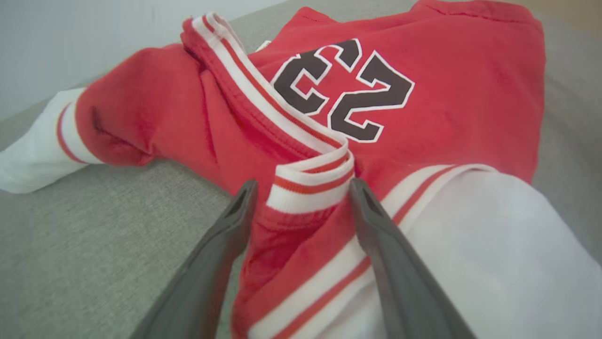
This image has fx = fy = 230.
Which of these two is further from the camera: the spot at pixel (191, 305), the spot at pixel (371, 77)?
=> spot at pixel (371, 77)
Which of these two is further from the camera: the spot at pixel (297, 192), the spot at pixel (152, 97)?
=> spot at pixel (152, 97)
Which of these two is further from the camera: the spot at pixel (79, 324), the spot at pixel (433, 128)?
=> spot at pixel (433, 128)
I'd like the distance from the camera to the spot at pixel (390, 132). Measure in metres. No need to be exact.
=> 0.16
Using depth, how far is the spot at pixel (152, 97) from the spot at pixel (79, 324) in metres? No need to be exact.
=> 0.12
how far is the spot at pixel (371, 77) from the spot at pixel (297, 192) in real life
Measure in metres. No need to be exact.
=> 0.13
